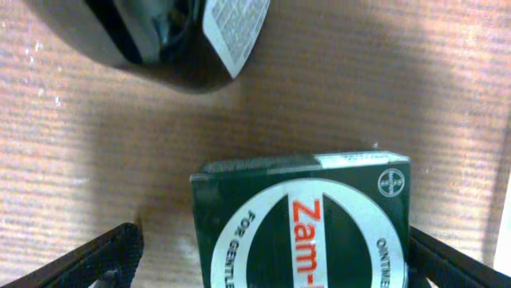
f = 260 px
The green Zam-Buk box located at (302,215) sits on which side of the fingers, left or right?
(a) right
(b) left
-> (a) right
